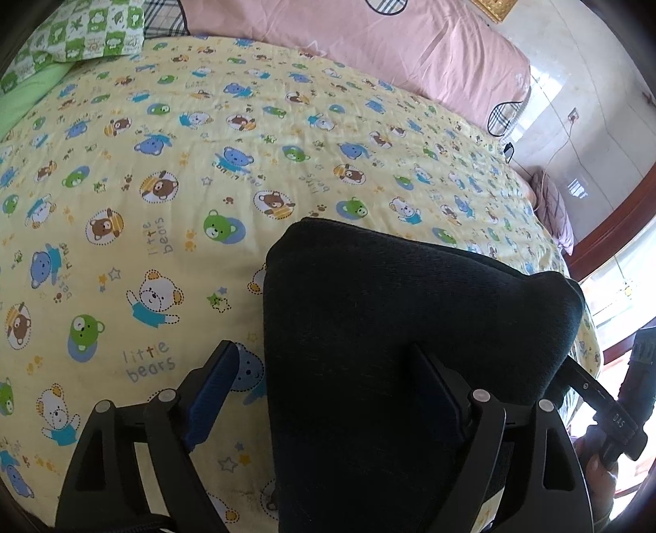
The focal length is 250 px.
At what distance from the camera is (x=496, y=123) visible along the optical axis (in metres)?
0.527

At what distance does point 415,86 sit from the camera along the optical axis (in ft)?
1.389

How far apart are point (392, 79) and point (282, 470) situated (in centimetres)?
62.1

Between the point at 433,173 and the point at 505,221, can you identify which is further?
the point at 505,221

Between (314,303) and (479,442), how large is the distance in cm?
8.4

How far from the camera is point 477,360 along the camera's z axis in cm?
10.6

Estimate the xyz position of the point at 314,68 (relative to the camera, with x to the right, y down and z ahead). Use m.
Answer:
(-0.013, -0.345, 0.317)

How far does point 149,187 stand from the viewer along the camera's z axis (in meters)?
0.148

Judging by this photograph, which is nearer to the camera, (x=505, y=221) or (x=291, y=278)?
(x=291, y=278)

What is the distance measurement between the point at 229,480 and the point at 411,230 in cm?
22.5

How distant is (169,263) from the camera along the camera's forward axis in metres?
0.134

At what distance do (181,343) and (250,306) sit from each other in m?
0.046

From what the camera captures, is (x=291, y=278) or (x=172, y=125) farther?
(x=172, y=125)

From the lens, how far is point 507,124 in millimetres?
525

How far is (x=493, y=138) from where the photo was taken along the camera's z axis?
0.532 meters

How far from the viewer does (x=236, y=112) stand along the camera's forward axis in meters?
0.219

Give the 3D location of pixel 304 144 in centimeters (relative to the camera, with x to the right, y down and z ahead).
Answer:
(-1.9, -13.5, 23.7)
